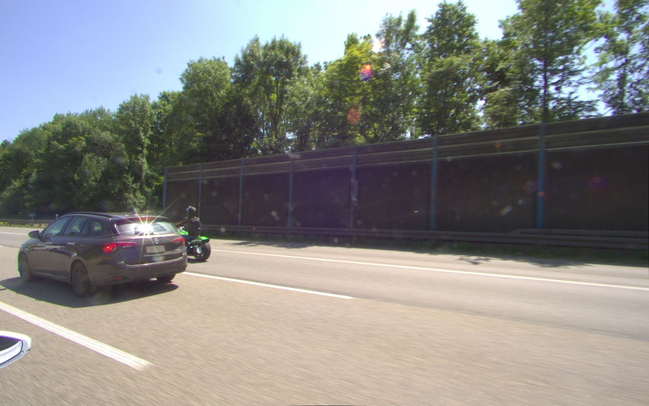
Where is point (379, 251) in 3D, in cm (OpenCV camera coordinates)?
(217, 161, 1313)

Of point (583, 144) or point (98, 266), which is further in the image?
point (583, 144)

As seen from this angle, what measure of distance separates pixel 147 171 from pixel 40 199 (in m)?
18.8

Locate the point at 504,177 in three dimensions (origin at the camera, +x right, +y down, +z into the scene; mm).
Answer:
(7156, -1215, 13230)

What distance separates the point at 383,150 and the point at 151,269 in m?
12.5

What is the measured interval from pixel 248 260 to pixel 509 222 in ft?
33.1

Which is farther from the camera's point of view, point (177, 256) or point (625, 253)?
point (625, 253)

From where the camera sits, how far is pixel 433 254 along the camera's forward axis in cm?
1241

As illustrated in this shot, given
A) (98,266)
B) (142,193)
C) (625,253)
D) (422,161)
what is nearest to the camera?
(98,266)

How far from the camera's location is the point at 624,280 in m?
7.57

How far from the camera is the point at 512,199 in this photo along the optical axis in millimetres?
13063

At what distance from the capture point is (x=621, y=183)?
11.4 metres

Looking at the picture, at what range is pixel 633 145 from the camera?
36.9ft

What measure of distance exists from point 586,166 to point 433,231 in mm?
5713

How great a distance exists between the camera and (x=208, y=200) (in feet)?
74.3

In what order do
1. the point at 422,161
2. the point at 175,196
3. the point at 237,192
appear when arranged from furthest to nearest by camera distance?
the point at 175,196
the point at 237,192
the point at 422,161

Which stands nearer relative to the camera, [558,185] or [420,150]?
[558,185]

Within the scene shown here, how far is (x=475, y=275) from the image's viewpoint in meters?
8.18

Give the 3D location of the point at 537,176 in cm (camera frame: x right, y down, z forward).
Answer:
(814, -122, 1272)

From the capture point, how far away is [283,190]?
1921 cm

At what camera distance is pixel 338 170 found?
17304 mm

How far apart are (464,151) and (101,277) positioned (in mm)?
13415

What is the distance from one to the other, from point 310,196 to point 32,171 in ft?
223
